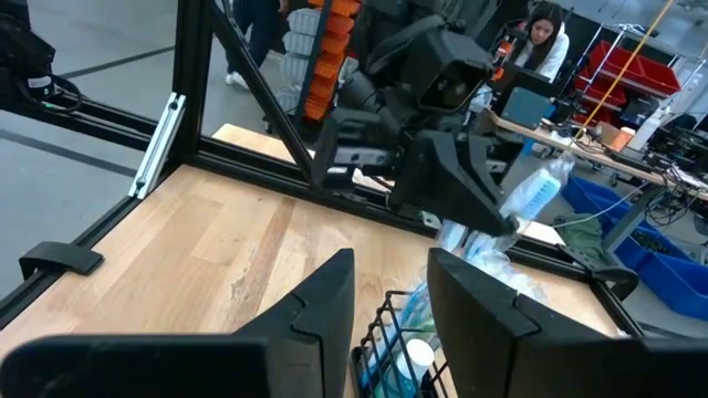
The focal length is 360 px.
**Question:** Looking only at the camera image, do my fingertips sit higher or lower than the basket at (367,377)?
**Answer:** higher

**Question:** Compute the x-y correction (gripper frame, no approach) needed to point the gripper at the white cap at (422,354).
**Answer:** right 40mm, then down 148mm

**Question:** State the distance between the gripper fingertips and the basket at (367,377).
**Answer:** 253mm

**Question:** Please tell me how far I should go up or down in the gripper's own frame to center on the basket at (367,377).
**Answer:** down 206mm

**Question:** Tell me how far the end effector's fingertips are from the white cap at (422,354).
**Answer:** 191mm

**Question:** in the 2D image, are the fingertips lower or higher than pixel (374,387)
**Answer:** higher

